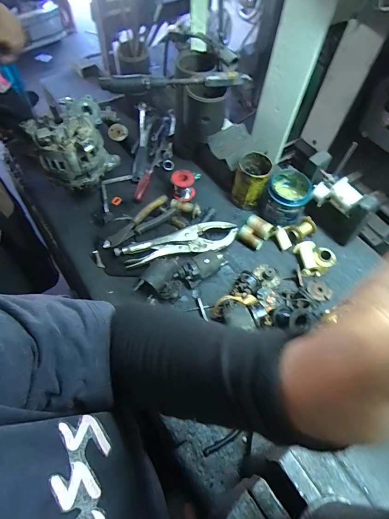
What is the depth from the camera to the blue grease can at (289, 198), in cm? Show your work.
Edges: (298, 171), (272, 224)
Physical size across the view ≈ 13.3 cm
Apparent size = √((298 − 272)² + (224 − 171)²) = 59 px
Focal length ≈ 310 px
Distance = focal length × physical size / apparent size = 310 × 13.3 / 59 = 69.9 cm
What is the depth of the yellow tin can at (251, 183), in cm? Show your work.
Edges: (259, 152), (240, 208)
Physical size across the view ≈ 13.8 cm
Apparent size = √((259 − 240)² + (208 − 152)²) = 59 px
Distance = focal length × physical size / apparent size = 310 × 13.8 / 59 = 72.5 cm
